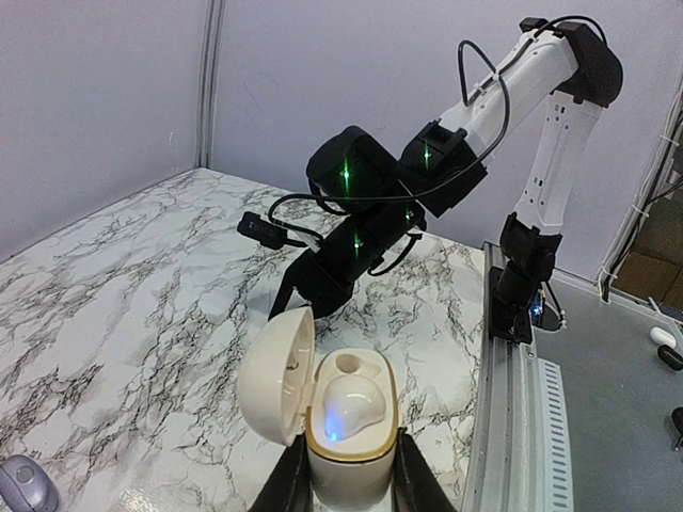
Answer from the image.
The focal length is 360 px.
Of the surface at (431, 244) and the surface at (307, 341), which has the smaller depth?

surface at (307, 341)

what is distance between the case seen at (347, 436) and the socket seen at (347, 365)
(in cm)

2.4

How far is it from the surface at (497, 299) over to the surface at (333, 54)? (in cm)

57.3

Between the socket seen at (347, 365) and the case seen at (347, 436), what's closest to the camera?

case

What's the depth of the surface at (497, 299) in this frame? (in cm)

53.4

